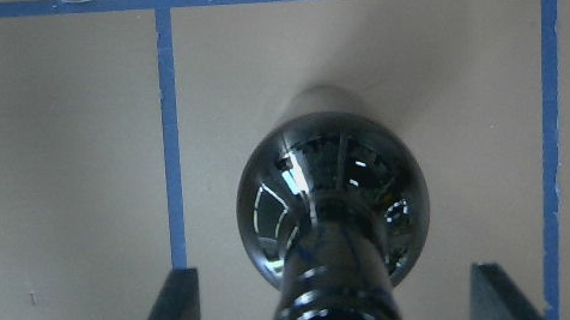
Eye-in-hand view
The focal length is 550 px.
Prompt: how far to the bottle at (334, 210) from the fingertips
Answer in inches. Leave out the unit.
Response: 1

